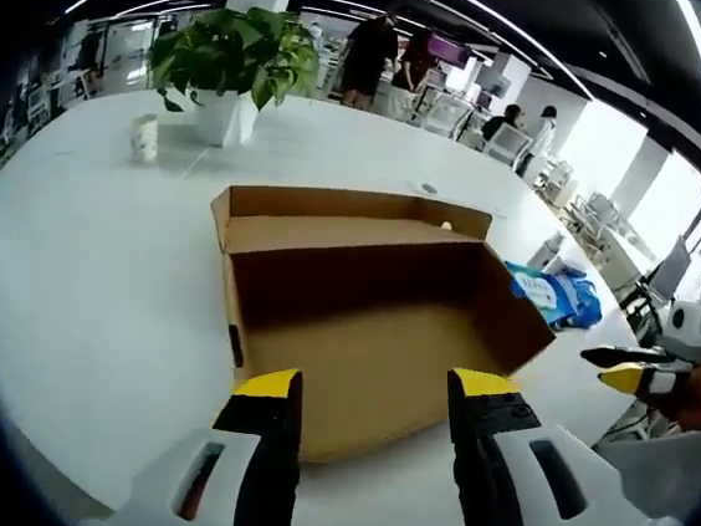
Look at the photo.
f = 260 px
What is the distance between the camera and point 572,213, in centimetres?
303.2 centimetres.
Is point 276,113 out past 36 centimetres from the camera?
Yep.
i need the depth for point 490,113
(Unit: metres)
3.138 metres.
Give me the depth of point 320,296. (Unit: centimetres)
26.3 centimetres.
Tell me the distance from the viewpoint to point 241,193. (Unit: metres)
0.306 metres.
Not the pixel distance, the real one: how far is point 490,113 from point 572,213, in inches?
82.2 inches.
